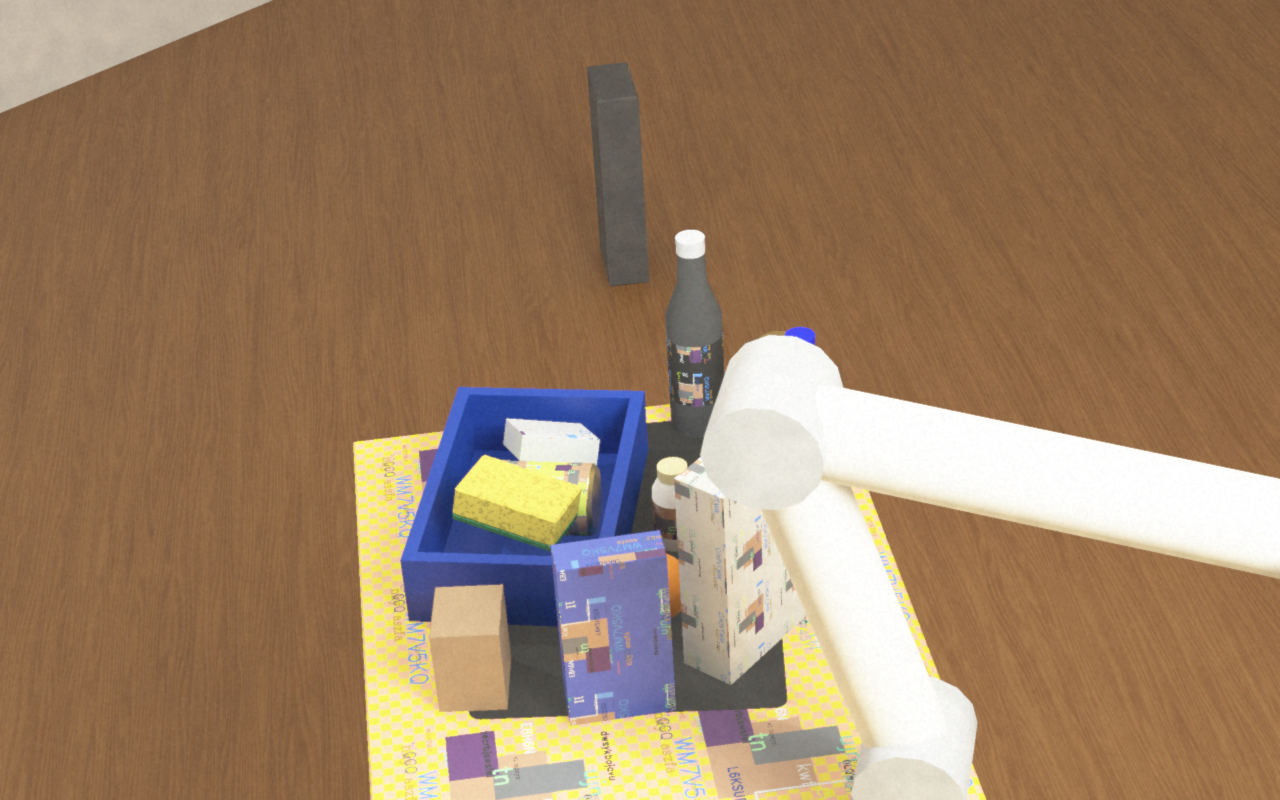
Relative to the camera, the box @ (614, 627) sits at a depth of 196 cm.
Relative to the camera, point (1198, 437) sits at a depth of 390 cm.
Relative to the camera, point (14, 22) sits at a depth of 520 cm.
